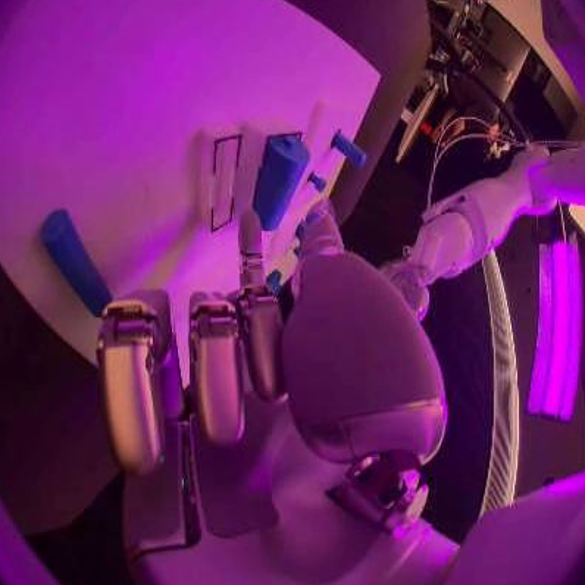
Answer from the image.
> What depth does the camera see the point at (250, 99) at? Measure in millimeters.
97
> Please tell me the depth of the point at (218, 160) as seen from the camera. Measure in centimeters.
9.5
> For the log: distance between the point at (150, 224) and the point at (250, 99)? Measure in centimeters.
8.6
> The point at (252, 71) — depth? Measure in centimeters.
8.4
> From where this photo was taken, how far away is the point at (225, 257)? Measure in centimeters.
18.5
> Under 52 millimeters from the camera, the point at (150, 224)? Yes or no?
No.
